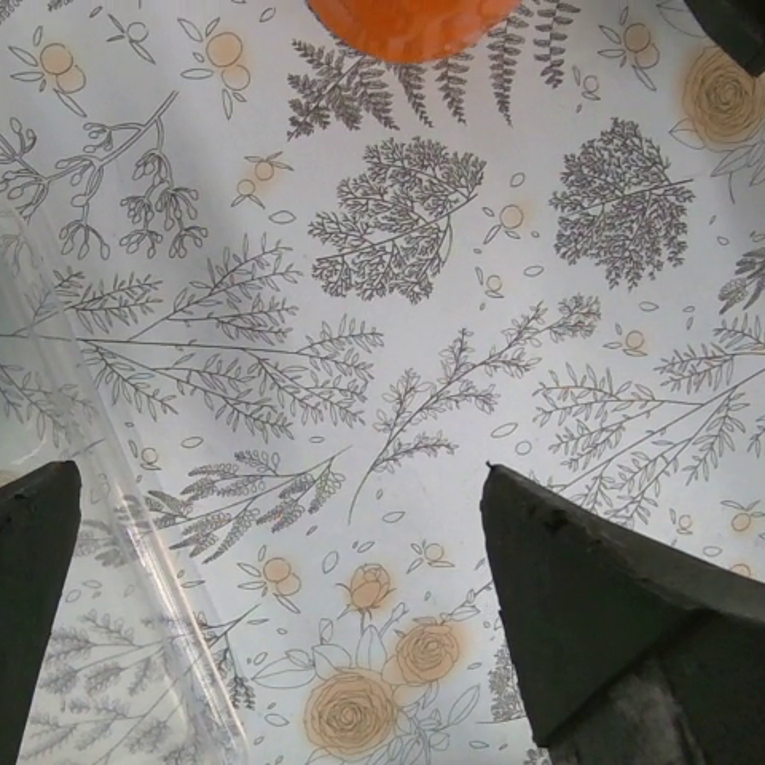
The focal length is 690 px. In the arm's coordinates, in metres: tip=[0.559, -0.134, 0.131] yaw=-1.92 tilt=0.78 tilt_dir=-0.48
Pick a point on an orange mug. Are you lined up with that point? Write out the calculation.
Orange mug: at (424, 39)
Going straight down, the gripper lands at: (241, 408)
Gap right in the image ≈ 0.062 m
Gap up in the image ≈ 0.130 m
Image right, in the arm's axes = (cos(yaw), sin(yaw)) = (cos(-1.92), sin(-1.92)) = (-0.342, -0.940)
Image up, in the arm's axes = (-sin(yaw), cos(yaw)) = (0.940, -0.342)
Move = gap right × image right + gap up × image up = 0.062 × (-0.342, -0.940) + 0.130 × (0.940, -0.342) = (0.101, -0.103) m
Goal = tip + move = (0.559, -0.134) + (0.101, -0.103) = (0.660, -0.237) m
Distance to move = √(0.101² + (-0.103)²) = 0.144 m
Lined up (within 0.02 m)? 0.144 ≥ 0.02, so no
